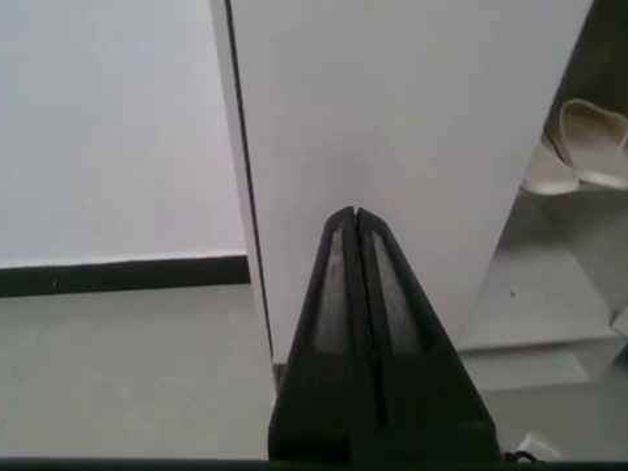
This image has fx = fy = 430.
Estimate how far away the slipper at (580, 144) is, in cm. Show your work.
True size ≈ 7.7 cm
Edge pixels: (555, 144), (624, 144)
Size in the image = 624 - 555 = 69 px
Depth = focal length × true size / size in the image = 430 × 7.7 / 69 = 48.0 cm
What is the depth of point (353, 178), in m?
0.315
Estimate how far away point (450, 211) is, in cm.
35.0
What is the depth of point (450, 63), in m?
0.267
